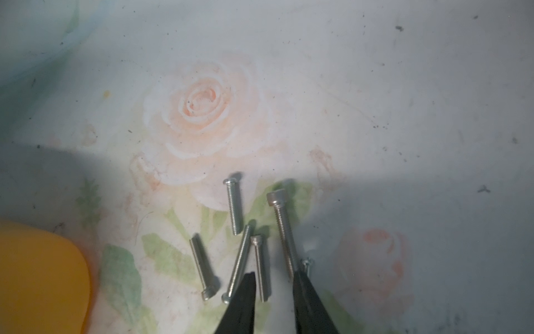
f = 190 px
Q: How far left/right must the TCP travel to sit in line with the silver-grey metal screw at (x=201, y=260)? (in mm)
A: Left: 45 millimetres.
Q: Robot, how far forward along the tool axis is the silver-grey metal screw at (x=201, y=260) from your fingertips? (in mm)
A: 21 millimetres.
